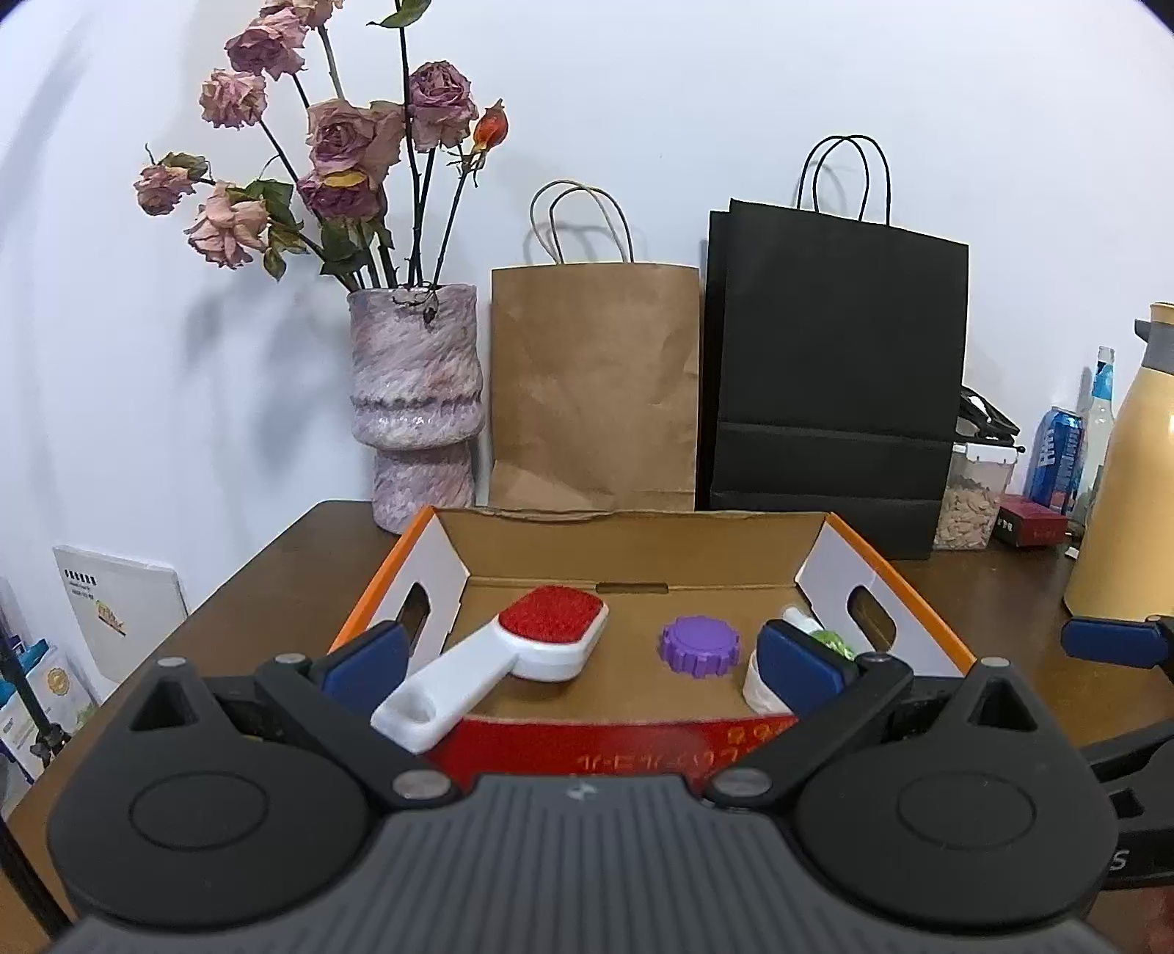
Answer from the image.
i wonder if the purple cap is wider than 8 cm
Return JSON. -> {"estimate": false}
Quick one: depth of the purple cap? Use cm. Return JSON. -> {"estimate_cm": 33.8}
